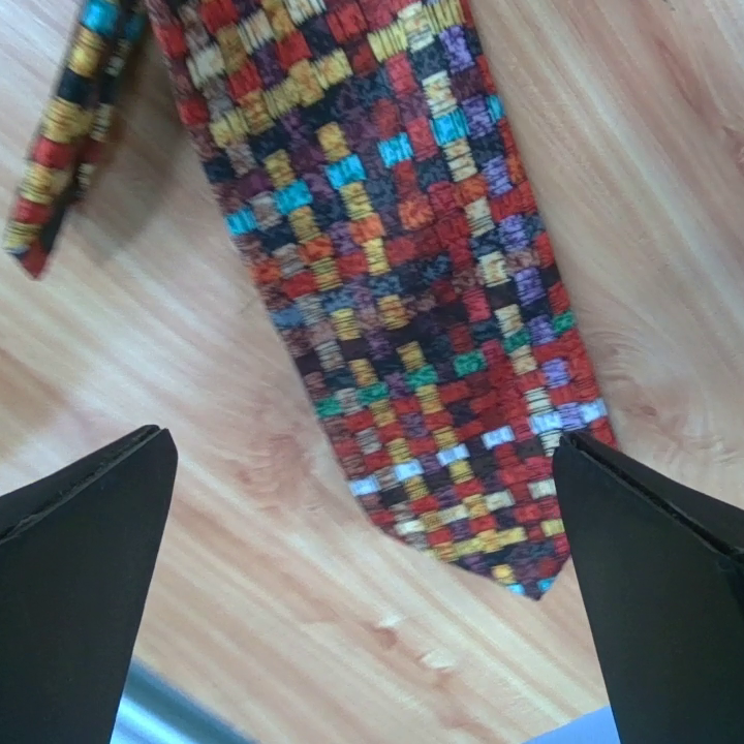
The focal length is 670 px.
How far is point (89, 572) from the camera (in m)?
0.106
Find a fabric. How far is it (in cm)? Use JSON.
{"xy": [342, 112], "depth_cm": 15.4}
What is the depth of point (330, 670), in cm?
24.6
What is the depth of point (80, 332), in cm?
18.7
